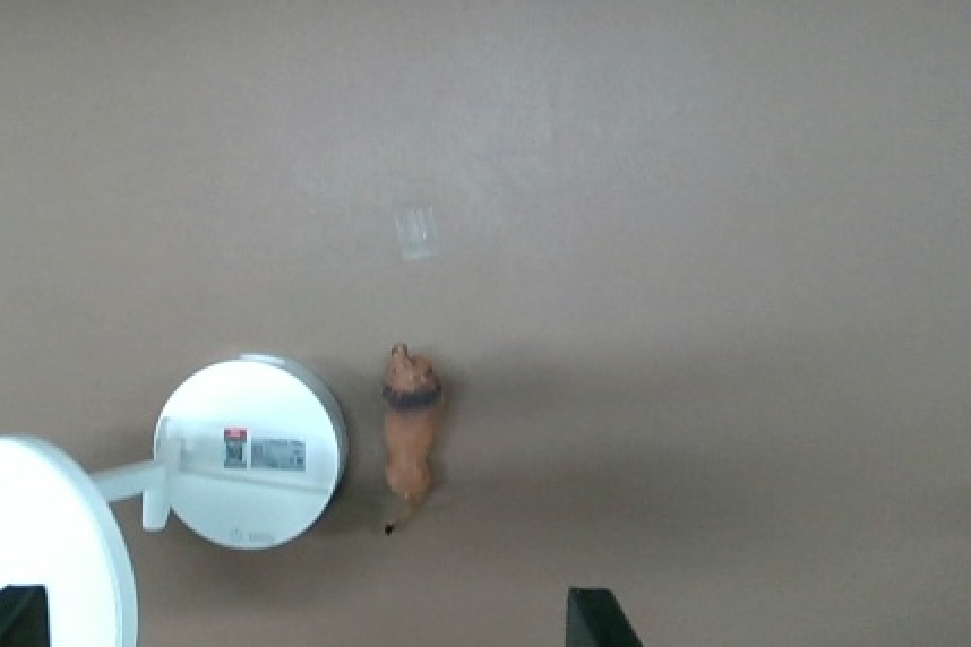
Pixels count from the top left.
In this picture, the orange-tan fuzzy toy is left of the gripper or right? Looks like right.
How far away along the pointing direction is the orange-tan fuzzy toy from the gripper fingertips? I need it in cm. 31.8 cm more.
